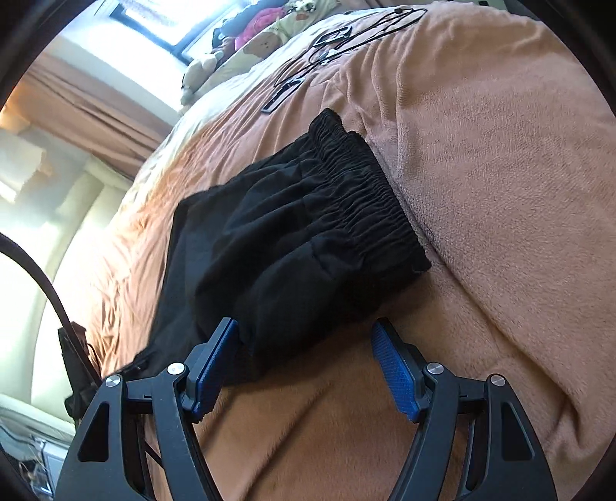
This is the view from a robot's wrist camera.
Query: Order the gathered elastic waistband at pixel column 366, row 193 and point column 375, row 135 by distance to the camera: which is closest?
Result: The gathered elastic waistband at pixel column 366, row 193
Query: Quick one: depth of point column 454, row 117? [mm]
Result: About 115 millimetres
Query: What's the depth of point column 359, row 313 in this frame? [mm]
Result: About 112 millimetres
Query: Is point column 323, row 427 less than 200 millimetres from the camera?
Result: Yes
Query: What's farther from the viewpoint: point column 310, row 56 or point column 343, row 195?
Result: Point column 310, row 56
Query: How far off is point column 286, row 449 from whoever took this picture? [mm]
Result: About 114 millimetres
